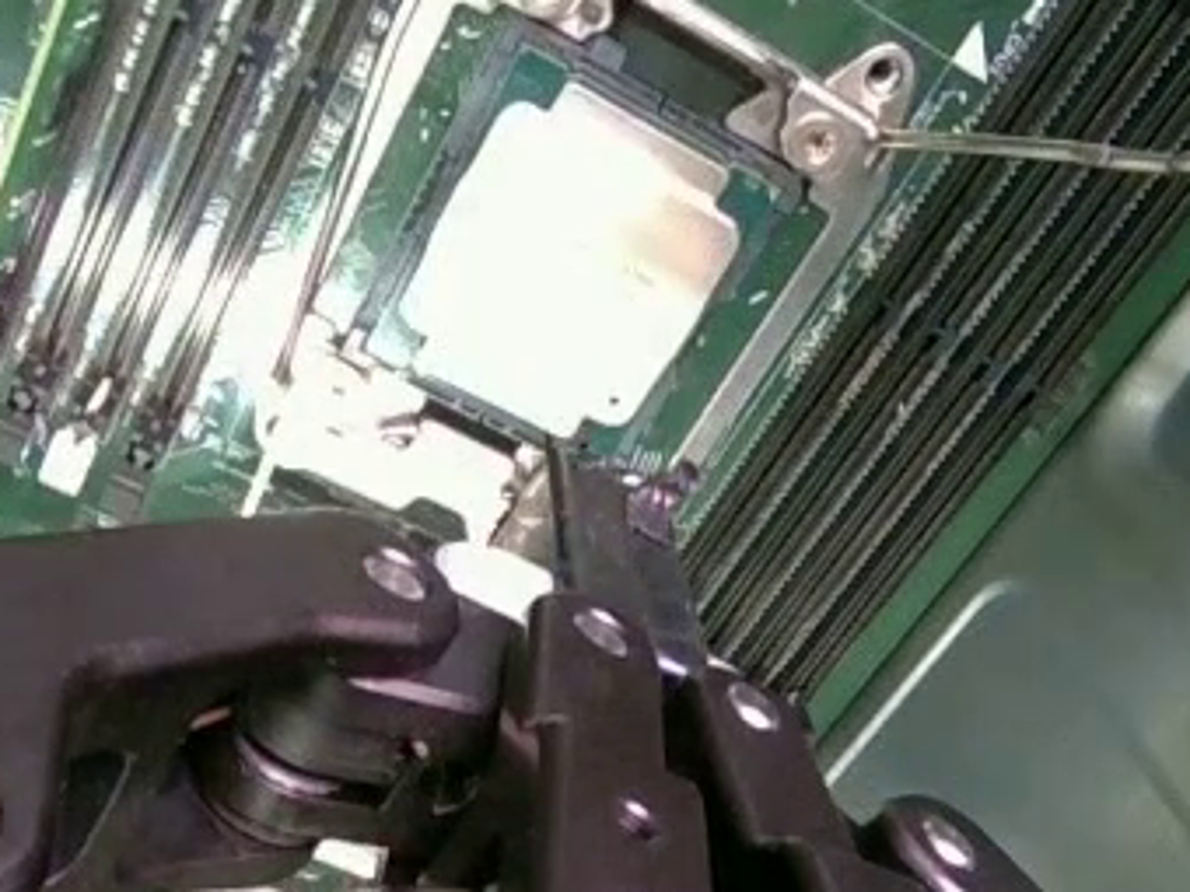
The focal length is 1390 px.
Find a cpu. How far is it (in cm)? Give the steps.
Pixel: (568, 271)
Edge pixels: (491, 401), (648, 132)
Apparent size = sqrt((648 - 491)^2 + (401 - 132)^2) = 311 px
True size ≈ 4.8 cm
Depth = focal length * true size / apparent size = 1390 * 4.8 / 311 = 21.5 cm
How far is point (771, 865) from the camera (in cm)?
10.2
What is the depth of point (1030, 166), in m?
0.210
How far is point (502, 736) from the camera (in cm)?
10.8
